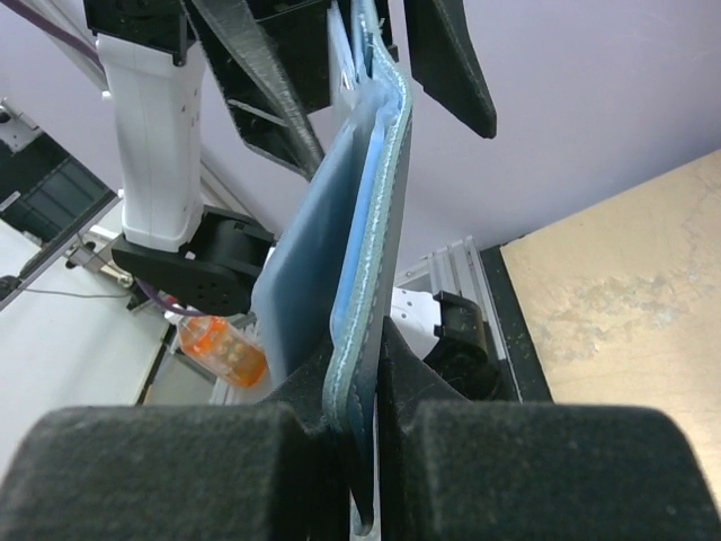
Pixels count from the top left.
Input: What is the distance between the camera and the point at (465, 42)?
[1] 18.5 cm
[2] 9.9 cm
Output: [1] 18.5 cm
Input: Let me know whether the point at (586, 129) is farther from the camera than 40 cm.
[1] No
[2] Yes
Output: [2] Yes
Input: What distance separates the point at (590, 383) from the camera?
[1] 50.3 cm
[2] 10.8 cm
[3] 23.3 cm
[4] 5.0 cm
Output: [1] 50.3 cm
Input: At what distance from the camera does the point at (216, 362) appear?
[1] 78.5 cm
[2] 116.2 cm
[3] 172.0 cm
[4] 254.6 cm
Output: [1] 78.5 cm
Input: For my depth test, please say which of the point at (187, 320) and the point at (27, 313) is the farther object.
[1] the point at (27, 313)
[2] the point at (187, 320)
Output: [1] the point at (27, 313)
Input: how far away is the point at (59, 123) from the camera in this shot
[1] 82.6 cm
[2] 137.0 cm
Output: [1] 82.6 cm
Input: How far is the point at (216, 362) from the point at (590, 383)?
[1] 27.1 cm
[2] 131.0 cm
[3] 59.6 cm
Output: [3] 59.6 cm
